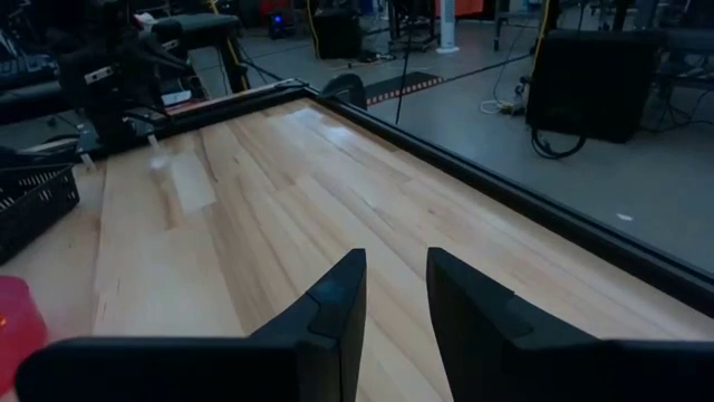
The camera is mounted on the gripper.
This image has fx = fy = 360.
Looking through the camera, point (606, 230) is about 31.2 centimeters away.
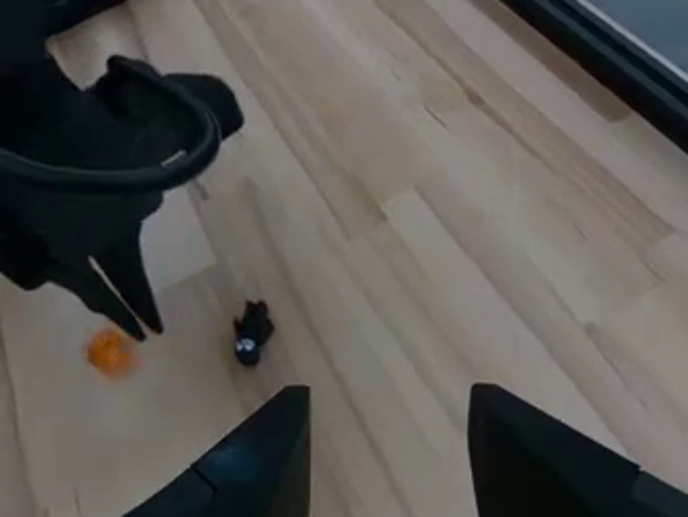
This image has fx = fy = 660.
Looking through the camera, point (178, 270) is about 39.1 centimeters away.
